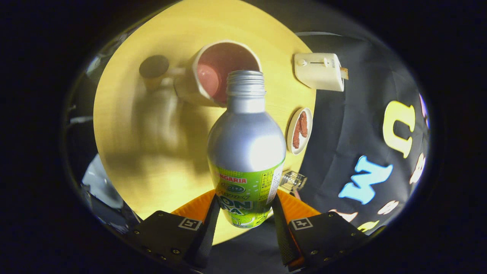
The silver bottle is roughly 57 millimeters across.
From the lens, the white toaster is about 284 millimeters away.
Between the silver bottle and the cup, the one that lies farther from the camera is the cup.
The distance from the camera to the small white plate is 471 millimeters.
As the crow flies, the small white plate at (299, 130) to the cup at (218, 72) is 394 millimeters.
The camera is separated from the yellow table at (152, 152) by 180 millimeters.
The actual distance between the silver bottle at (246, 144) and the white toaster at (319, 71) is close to 405 millimeters.
